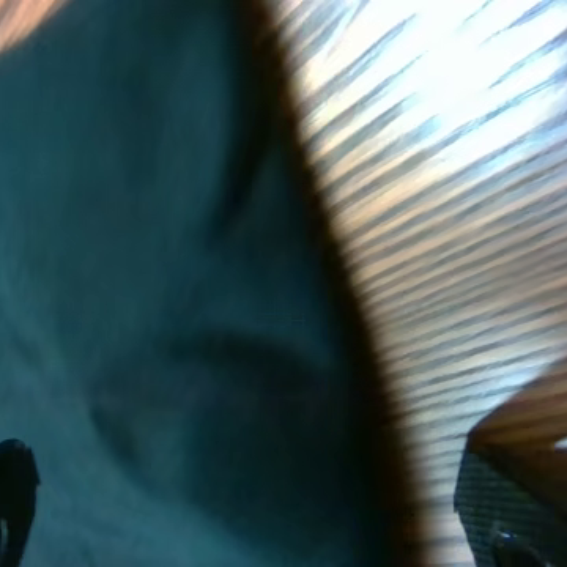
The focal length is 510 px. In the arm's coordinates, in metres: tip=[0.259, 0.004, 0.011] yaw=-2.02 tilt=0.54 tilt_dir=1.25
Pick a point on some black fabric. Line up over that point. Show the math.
Black fabric: pixel (57, 292)
Spot straight below the gripper: (282, 421)
Offset right in the picture ~ -0.066 m
Offset up in the picture ~ 0.011 m
Picture right, in the arm's axes = (cos(yaw), sin(yaw)) = (cos(-2.02), sin(-2.02)) = (-0.434, -0.901)
Picture up, in the arm's axes = (-sin(yaw), cos(yaw)) = (0.901, -0.434)
Move = offset right * picture right + offset up * picture up = -0.066 * (-0.434, -0.901) + 0.011 * (0.901, -0.434) = (0.039, 0.055) m
New position = tip + move = (0.259, 0.004) + (0.039, 0.055) = (0.298, 0.059) m
Distance to move = sqrt(0.039**2 + 0.055**2) = 0.067 m
Lined up before moving (within 0.02 m)? 0.067 >= 0.02, so no
